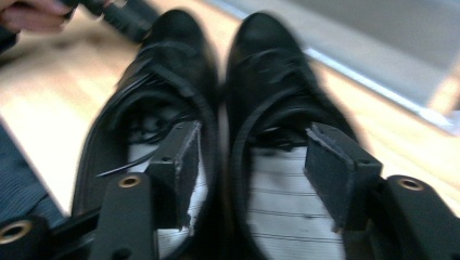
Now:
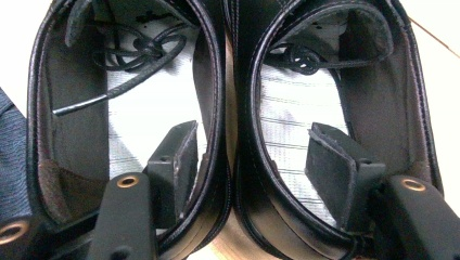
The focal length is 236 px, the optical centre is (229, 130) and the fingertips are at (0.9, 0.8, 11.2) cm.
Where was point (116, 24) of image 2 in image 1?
[142, 111]
